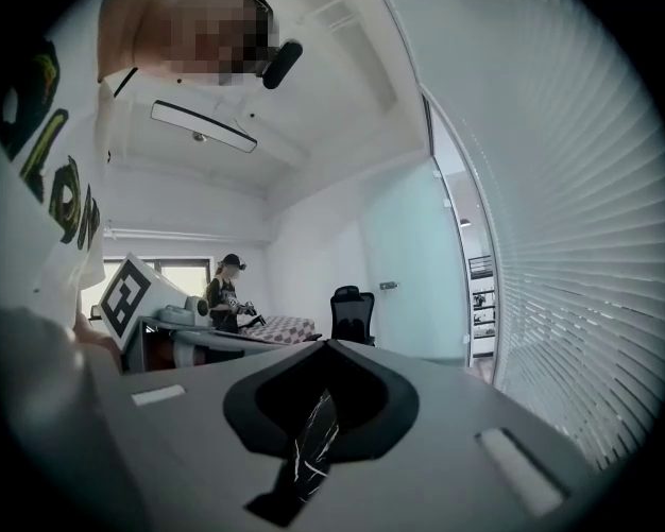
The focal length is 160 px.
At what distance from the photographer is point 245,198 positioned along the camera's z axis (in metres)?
2.812

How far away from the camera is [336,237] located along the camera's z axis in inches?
88.29

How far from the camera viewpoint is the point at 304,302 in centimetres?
257.2

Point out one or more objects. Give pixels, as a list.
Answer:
- person (225,286)

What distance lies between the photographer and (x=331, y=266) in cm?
228.0

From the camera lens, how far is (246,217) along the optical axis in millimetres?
2784

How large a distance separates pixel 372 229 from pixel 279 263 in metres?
1.817

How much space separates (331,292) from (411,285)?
1082 mm

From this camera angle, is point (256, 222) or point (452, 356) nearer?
point (452, 356)

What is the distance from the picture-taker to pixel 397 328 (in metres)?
1.767

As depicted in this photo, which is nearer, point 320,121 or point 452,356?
point 452,356

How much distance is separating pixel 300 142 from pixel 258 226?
5.720ft

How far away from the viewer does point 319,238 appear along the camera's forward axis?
240.7 centimetres

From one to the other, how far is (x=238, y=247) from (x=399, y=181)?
9.590ft

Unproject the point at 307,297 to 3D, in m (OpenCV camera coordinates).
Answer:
(-0.401, 0.515, 2.534)

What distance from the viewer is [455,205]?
1440 mm

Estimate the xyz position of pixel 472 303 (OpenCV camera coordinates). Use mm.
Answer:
(1456, 396, 1348)

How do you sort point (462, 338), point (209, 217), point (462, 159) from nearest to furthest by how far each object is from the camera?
1. point (462, 159)
2. point (462, 338)
3. point (209, 217)
